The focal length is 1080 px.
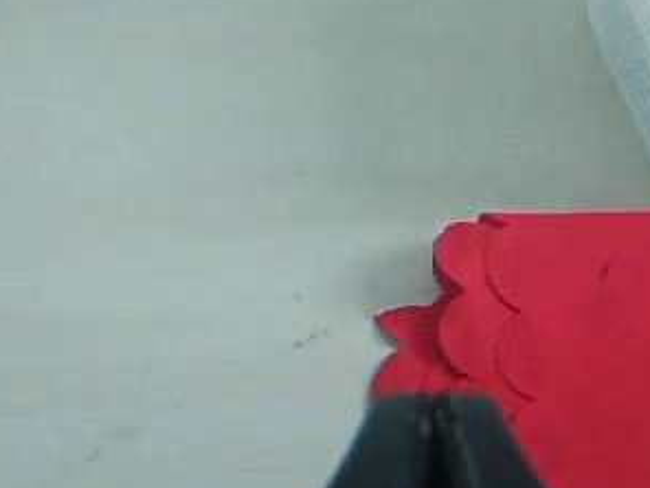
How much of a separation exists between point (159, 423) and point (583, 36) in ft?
1.020

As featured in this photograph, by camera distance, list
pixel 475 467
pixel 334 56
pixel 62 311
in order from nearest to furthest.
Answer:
pixel 475 467, pixel 62 311, pixel 334 56

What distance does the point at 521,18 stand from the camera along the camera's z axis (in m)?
0.562

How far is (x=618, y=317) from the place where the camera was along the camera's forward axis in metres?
0.368

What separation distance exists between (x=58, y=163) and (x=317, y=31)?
6.21 inches

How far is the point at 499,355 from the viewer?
0.358 metres

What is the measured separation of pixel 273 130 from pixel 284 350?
0.460 feet

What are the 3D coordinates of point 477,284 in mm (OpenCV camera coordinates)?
(54, 14, 380)

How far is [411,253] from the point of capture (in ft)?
1.358

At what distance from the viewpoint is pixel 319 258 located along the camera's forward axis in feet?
1.361

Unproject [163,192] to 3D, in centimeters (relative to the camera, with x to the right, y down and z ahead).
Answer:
(-6.6, -2.2, 45.3)

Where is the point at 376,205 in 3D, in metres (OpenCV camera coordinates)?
(0.021, -0.016, 0.439)

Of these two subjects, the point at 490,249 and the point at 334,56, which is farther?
the point at 334,56

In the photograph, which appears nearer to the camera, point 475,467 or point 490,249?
point 475,467

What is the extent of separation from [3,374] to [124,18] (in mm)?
258

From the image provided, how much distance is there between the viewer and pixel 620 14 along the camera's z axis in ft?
1.589

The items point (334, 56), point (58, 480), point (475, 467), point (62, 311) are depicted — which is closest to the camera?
point (475, 467)

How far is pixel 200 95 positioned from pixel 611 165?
0.194 metres

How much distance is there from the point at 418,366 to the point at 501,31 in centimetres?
25.0

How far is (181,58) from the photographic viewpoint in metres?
0.542

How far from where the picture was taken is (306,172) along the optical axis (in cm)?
45.9

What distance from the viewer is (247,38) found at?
0.556 meters

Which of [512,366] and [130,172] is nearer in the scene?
[512,366]
